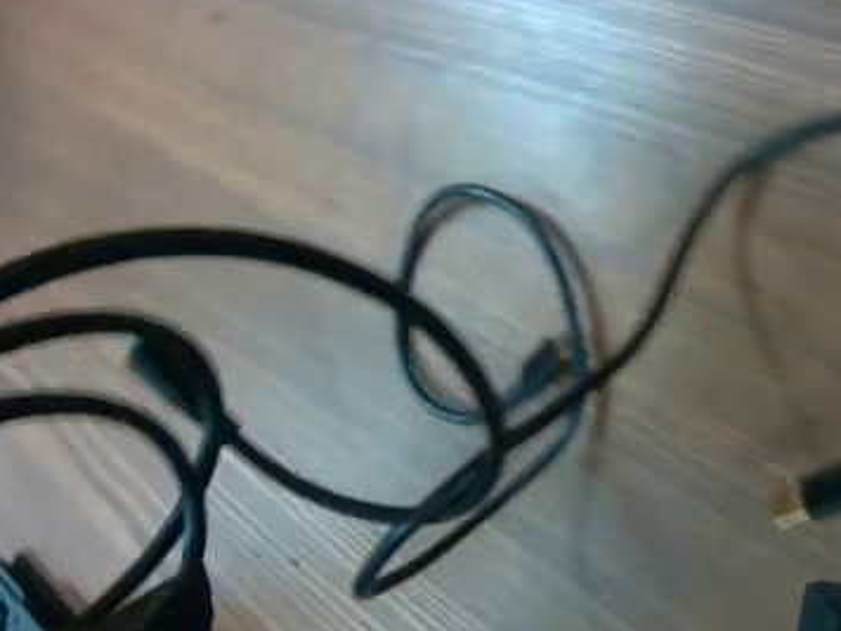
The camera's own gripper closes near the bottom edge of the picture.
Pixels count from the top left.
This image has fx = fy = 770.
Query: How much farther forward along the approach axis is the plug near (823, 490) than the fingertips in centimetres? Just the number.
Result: 15.2
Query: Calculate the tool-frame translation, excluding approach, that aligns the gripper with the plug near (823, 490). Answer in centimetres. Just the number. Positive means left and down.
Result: [-10.8, 9.0]
